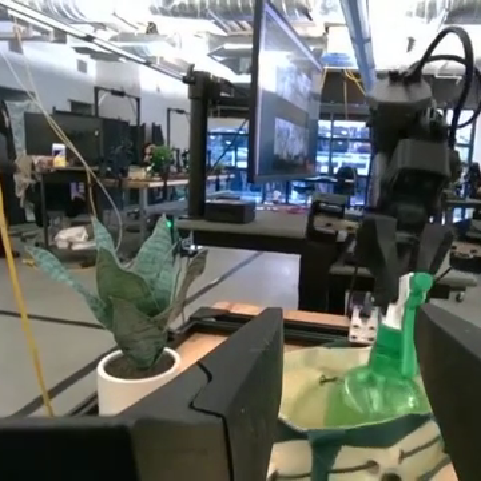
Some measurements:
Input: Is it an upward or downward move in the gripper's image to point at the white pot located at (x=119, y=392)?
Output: Move down in the image.
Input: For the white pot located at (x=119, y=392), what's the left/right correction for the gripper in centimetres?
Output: It's 21.3 cm left.
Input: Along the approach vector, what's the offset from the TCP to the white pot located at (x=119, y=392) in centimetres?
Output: 28.7 cm forward.
